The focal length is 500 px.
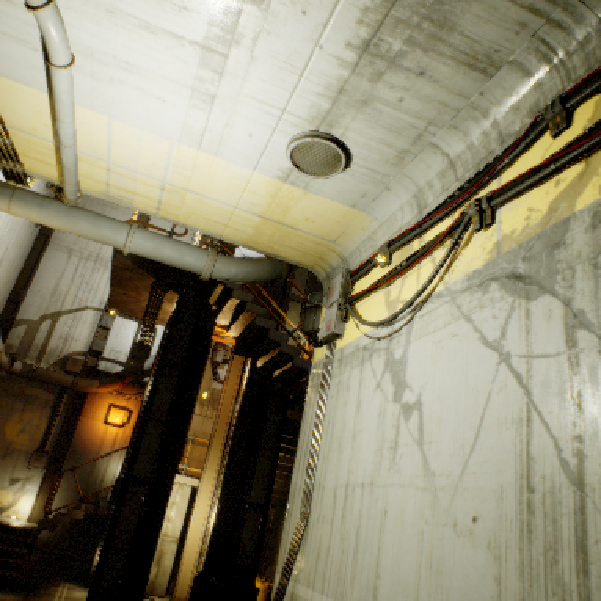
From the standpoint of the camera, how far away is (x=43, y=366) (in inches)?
716

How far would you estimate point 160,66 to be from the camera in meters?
5.69

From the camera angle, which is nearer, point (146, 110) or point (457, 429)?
point (457, 429)

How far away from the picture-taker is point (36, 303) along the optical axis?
18.8 m

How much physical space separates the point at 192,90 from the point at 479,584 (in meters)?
5.74

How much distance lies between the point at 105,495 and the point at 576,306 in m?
17.8

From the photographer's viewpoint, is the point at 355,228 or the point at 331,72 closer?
the point at 331,72

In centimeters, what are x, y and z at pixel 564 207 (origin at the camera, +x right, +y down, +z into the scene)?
(215, -77, 425)

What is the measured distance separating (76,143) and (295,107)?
3.31 meters

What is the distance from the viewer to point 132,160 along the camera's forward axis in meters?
7.39

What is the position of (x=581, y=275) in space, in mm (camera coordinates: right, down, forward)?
(2080, -194, 3866)

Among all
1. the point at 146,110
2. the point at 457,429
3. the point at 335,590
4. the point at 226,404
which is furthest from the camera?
the point at 226,404

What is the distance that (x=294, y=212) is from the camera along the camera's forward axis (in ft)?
26.0

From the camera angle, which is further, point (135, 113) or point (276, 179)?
point (276, 179)

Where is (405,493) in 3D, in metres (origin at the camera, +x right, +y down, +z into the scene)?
(1.04, 1.92, 5.10)

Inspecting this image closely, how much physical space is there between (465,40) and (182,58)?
2.98 meters

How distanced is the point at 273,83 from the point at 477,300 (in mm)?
3259

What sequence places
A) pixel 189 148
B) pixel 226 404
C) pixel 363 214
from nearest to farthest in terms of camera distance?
1. pixel 189 148
2. pixel 363 214
3. pixel 226 404

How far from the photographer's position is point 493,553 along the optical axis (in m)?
3.83

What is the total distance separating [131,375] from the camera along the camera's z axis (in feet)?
61.4

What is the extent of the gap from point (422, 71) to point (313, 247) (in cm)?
397

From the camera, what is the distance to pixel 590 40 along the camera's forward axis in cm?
447

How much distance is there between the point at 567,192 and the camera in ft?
14.0
